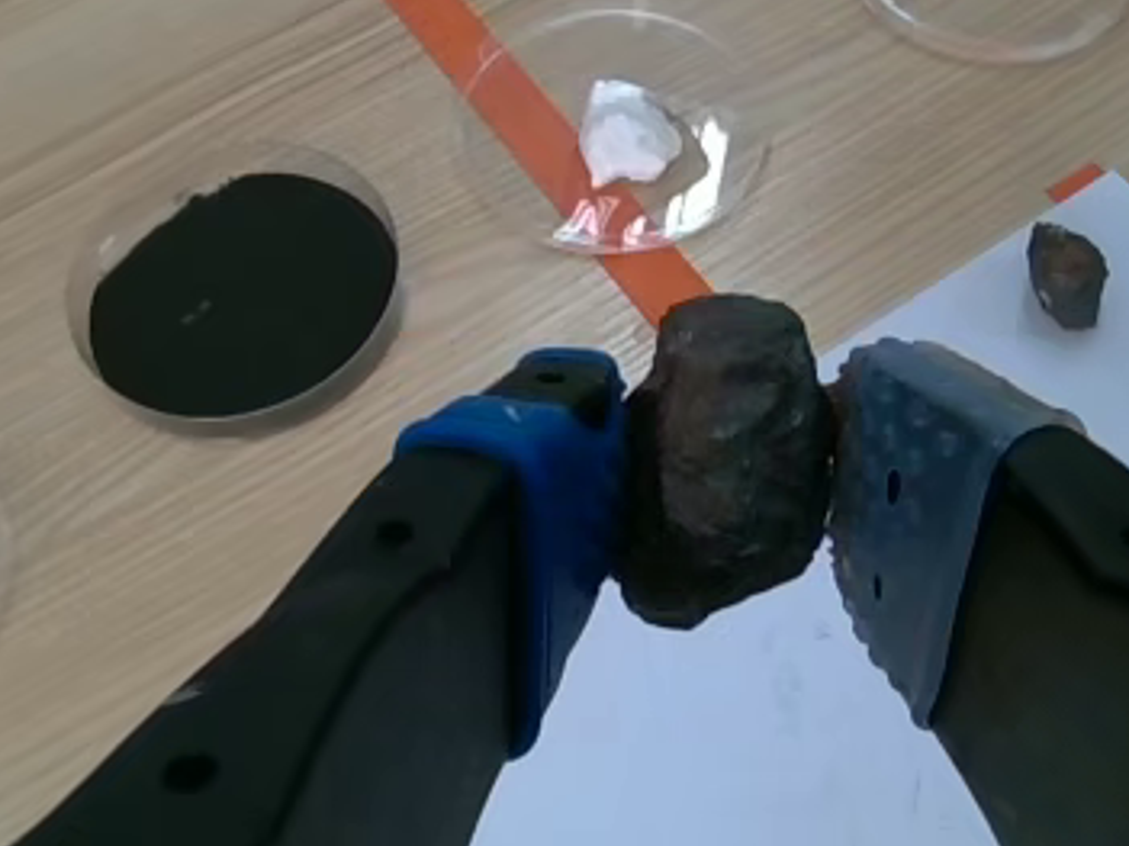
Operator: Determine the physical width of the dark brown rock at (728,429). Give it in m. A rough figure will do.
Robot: roughly 0.02 metres
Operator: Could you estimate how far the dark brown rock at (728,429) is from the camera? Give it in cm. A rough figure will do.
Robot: Its depth is about 14 centimetres.
